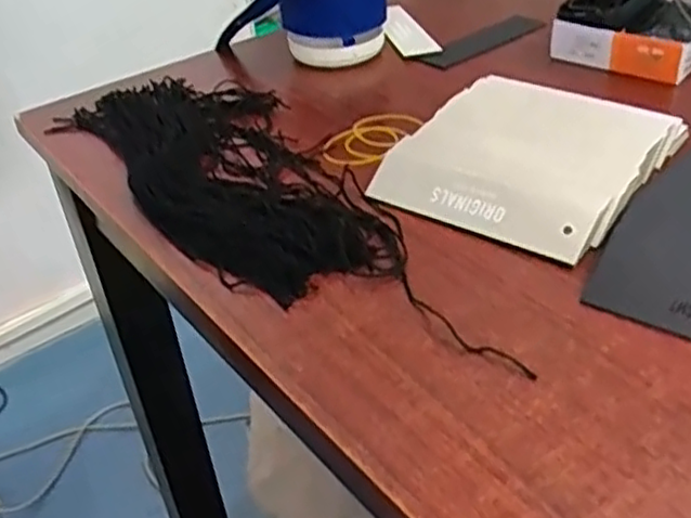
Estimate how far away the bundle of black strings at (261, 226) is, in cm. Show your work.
Edge pixels: (46, 131), (535, 377)
True span ~ 33.5 cm
Span in the image = sqrt((535 - 46)**2 + (377 - 131)**2) = 547 px
Focal length ~ 750 px
Depth = focal length * true span / span in the image = 750 * 33.5 / 547 = 45.9 cm
